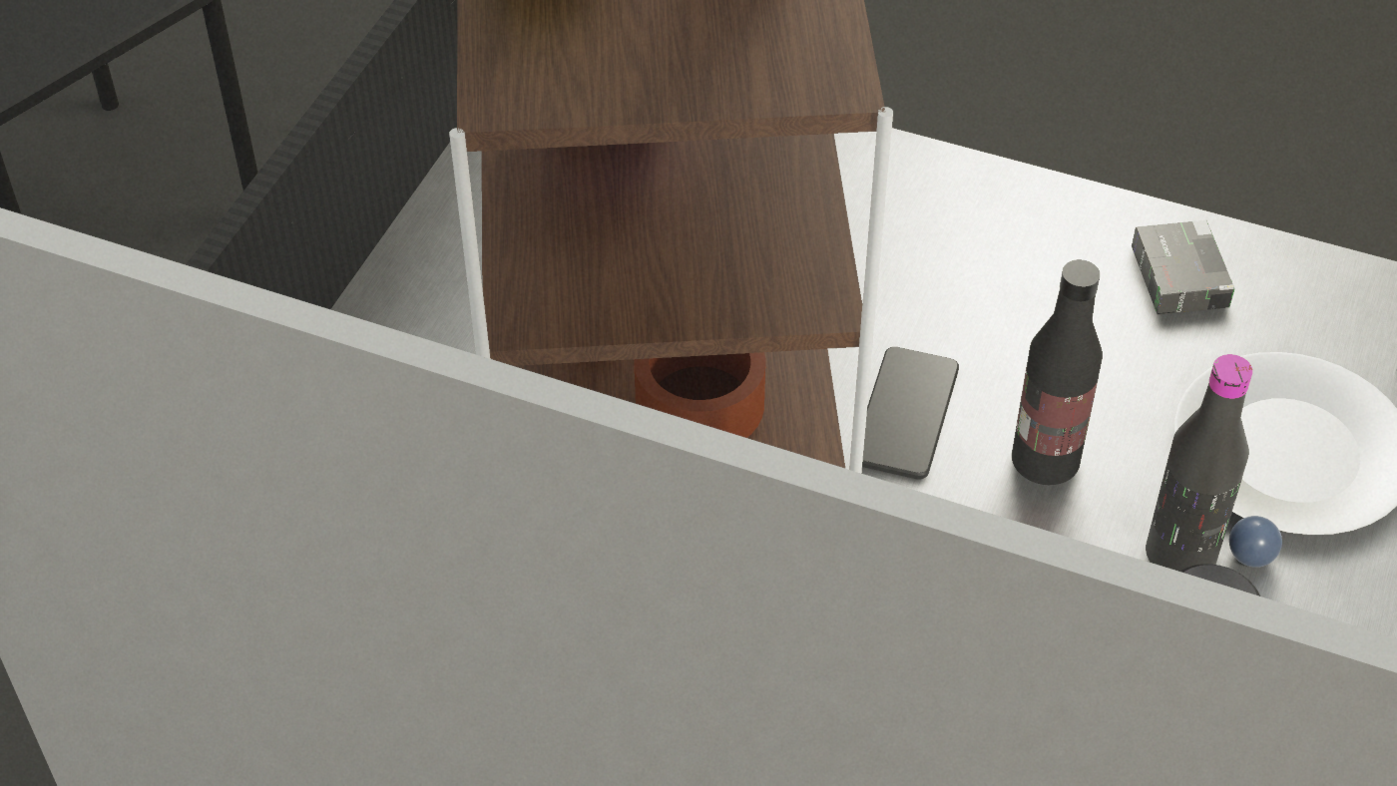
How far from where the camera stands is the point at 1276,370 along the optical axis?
1907 mm

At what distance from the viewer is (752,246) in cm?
146.5

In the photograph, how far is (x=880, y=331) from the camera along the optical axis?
1956 mm

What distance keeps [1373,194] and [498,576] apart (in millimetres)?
2416

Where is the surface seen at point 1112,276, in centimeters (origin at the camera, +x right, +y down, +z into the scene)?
(38.8, -10.9, 200.1)

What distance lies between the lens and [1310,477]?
6.028 feet

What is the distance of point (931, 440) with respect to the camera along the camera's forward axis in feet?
6.102

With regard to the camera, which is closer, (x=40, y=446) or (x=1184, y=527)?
(x=40, y=446)

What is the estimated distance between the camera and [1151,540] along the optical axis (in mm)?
1771

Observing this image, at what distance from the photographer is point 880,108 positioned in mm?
1269

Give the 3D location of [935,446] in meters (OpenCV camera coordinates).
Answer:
(0.207, 0.047, 1.857)

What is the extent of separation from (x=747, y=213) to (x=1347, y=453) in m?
0.670

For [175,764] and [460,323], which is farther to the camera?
[460,323]

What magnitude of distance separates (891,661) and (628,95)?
0.373 metres

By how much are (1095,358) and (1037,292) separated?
10.31 inches

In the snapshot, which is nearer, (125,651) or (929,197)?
(125,651)

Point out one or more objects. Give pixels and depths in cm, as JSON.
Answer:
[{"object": "bottle", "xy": [1060, 382], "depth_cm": 173.8}, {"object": "plate", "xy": [1311, 445], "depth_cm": 186.1}]

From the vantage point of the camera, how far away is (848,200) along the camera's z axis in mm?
2069
